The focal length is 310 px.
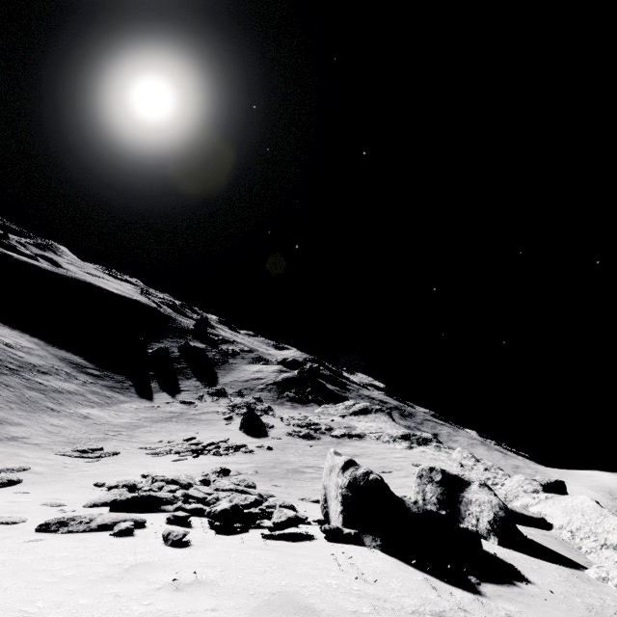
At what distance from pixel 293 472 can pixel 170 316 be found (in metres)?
71.3

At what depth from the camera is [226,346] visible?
220ft

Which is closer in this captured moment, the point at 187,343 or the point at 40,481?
the point at 40,481

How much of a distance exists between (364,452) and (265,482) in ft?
37.9

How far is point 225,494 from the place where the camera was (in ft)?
37.4

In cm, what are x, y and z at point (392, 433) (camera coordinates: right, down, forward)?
(812, 1202, 2970)

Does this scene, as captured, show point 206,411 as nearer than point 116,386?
Yes

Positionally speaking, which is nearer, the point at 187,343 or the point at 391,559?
the point at 391,559

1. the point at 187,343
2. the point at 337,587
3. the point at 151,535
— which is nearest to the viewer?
the point at 337,587

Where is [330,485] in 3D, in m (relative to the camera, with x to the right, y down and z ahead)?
(0.60, 4.89, 8.53)

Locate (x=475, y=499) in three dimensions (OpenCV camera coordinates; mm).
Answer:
(5053, 5782, 9320)

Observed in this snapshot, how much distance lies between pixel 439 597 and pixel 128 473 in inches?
676

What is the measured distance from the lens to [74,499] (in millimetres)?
10938

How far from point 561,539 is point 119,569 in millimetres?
13871

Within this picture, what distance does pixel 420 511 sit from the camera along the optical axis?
6.94 metres

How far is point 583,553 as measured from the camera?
1042 cm

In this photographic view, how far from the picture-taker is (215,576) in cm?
441

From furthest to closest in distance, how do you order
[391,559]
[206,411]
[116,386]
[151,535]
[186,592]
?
1. [116,386]
2. [206,411]
3. [151,535]
4. [391,559]
5. [186,592]

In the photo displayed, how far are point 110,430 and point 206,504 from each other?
72.7ft

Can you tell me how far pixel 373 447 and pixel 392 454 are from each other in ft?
8.04

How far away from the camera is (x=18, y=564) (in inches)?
182

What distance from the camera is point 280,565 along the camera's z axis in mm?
4949

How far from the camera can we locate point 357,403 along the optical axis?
42594mm
